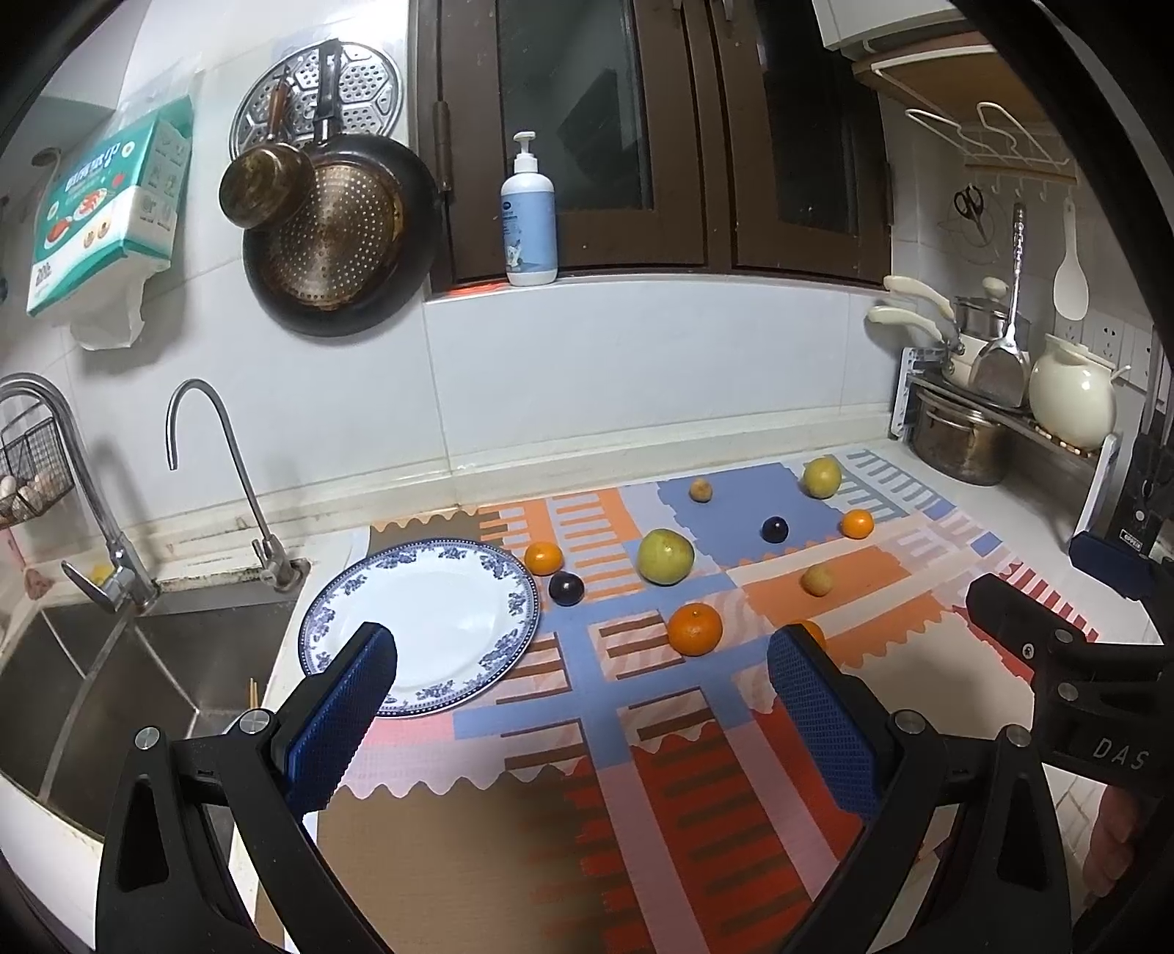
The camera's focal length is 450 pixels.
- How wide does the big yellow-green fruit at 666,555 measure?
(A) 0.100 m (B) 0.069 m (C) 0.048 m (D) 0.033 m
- (C) 0.048 m
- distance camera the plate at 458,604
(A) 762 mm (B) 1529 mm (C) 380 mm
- (C) 380 mm
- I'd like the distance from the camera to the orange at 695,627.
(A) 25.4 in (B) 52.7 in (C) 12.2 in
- (C) 12.2 in
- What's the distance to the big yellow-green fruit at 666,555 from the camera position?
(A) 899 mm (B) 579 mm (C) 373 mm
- (C) 373 mm
